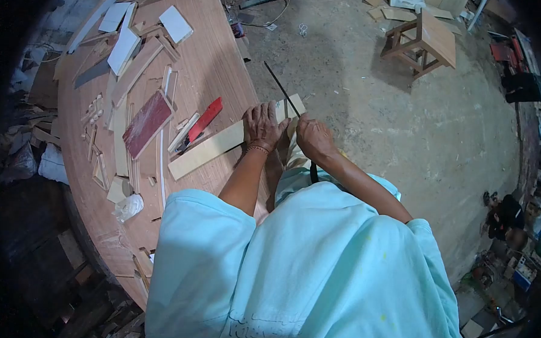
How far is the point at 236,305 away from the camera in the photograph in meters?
0.13

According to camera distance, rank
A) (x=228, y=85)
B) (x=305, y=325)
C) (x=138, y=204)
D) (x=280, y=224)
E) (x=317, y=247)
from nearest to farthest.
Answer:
(x=305, y=325) → (x=317, y=247) → (x=280, y=224) → (x=228, y=85) → (x=138, y=204)

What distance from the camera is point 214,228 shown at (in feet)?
0.65

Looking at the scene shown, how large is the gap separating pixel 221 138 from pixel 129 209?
393 mm

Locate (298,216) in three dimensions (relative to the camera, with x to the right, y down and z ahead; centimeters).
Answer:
(3.5, 5.9, 22.5)

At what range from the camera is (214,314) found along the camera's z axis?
0.11 meters

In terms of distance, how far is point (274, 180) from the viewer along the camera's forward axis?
0.49 meters

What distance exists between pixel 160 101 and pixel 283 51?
3.173 ft

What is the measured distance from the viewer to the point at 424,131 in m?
1.10

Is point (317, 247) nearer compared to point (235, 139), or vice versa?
point (317, 247)

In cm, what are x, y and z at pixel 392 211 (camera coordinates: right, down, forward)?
(20.9, 7.3, 26.6)

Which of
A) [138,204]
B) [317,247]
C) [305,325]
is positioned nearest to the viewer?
[305,325]

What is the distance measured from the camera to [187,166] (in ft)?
1.59

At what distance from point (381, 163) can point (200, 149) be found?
1232mm

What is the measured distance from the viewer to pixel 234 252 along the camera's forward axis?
189mm

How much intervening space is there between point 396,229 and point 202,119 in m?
0.48

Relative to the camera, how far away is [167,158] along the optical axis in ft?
1.63

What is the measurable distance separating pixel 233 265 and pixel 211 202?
9.1 cm

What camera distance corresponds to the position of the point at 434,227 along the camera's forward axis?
1293mm

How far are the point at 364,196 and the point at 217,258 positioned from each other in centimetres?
24.7

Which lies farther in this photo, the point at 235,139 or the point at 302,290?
the point at 235,139

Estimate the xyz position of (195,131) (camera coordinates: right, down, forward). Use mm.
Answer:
(-197, -97, 452)

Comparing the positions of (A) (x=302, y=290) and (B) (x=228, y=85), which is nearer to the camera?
(A) (x=302, y=290)
